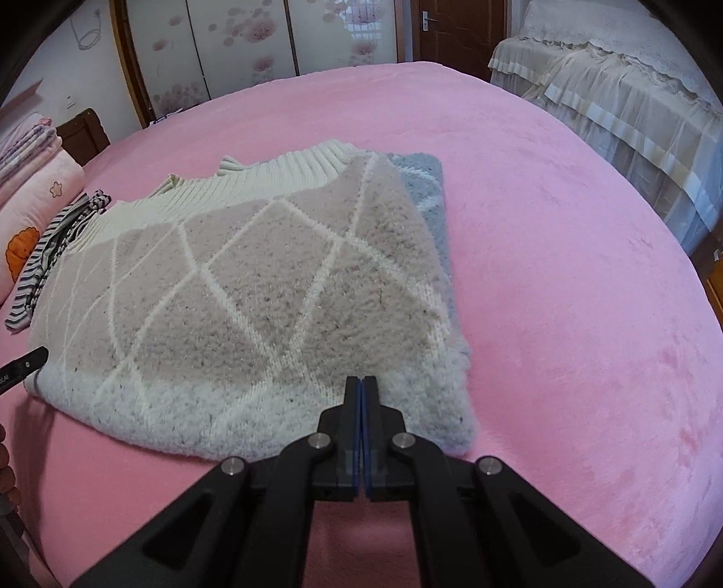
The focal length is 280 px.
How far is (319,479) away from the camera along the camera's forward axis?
0.202 feet

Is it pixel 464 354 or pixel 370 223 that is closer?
pixel 464 354

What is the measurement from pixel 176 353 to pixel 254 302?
0.160ft

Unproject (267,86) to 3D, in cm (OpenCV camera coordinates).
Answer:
(-39.5, -88.4, 88.2)

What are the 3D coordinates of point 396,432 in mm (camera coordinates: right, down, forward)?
(11, 44, 81)

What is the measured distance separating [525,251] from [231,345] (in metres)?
0.178

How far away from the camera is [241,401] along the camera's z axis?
0.339 feet

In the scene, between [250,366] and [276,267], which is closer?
[250,366]

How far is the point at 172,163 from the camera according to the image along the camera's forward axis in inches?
14.74

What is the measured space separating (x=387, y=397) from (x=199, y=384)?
0.276 feet

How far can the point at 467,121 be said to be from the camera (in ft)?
1.037

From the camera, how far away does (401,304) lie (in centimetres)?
12.0

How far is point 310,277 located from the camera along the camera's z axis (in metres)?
0.134

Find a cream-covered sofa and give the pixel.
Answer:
(625, 89)

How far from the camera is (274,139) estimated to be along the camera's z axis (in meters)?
0.326

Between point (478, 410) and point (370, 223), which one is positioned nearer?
point (478, 410)

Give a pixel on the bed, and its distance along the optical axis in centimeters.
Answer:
(566, 272), 14.4 centimeters

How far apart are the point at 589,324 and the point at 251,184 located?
0.265 meters

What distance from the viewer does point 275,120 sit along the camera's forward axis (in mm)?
402
